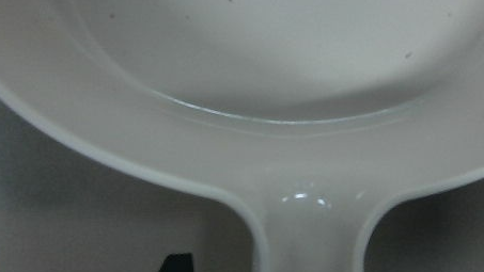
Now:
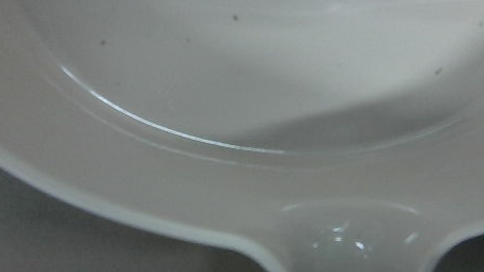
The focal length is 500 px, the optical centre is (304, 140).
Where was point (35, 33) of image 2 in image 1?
[71, 6]
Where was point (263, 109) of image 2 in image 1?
[278, 79]
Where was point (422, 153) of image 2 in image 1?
[425, 121]
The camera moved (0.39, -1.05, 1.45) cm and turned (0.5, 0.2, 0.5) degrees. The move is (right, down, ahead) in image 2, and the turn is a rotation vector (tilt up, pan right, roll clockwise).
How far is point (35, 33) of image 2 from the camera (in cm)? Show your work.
Same point in image 1: (71, 6)
Lens distortion: small
With the camera's turn undone = (71, 6) rotated by (-0.5, -0.2, -0.5) degrees = (68, 12)
Disparity in x = 68 - 35 = 33 px
Pixels from centre = 68 - 304 = -236 px
Depth = (focal length * move right - pixels from centre * move ahead) / disparity = (500 * 0.39 - (-236) * 1.45) / 33 = (195 - (-342.2)) / 33 = 537.2 / 33 = 16.3 cm
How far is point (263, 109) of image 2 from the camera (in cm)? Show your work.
Same point in image 1: (278, 79)
Lens distortion: small
With the camera's turn undone = (278, 79) rotated by (-0.5, -0.2, -0.5) degrees = (276, 84)
Disparity in y = 84 - 109 = -25 px
Pixels from centre = 84 - 140 = -56 px
Depth = (focal length * move down - pixels from centre * move ahead) / disparity = (500 * (-1.05) - (-56) * 1.45) / (-25) = (-525 - (-81.2)) / (-25) = -443.8 / (-25) = 17.8 cm
